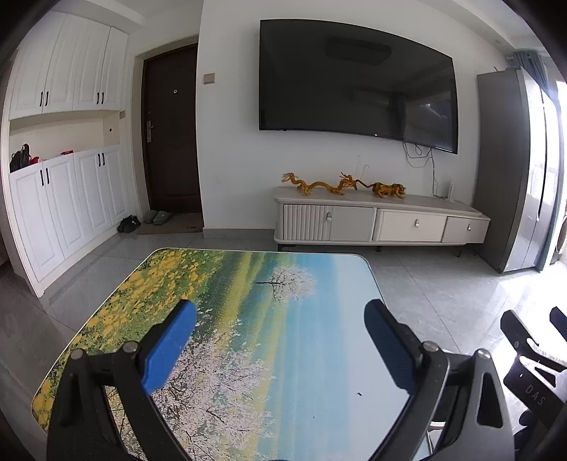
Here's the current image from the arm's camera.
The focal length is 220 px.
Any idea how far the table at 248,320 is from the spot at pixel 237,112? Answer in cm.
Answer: The distance is about 140.9 cm.
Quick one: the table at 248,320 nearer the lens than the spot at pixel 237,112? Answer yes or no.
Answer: Yes
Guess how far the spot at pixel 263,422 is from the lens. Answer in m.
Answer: Around 0.185 m.
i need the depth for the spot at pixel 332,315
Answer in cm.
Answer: The camera is 35.1 cm from the spot at pixel 332,315.
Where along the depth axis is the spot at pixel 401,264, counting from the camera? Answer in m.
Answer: About 1.320 m.
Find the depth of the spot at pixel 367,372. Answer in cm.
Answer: Somewhere near 24.3 cm.
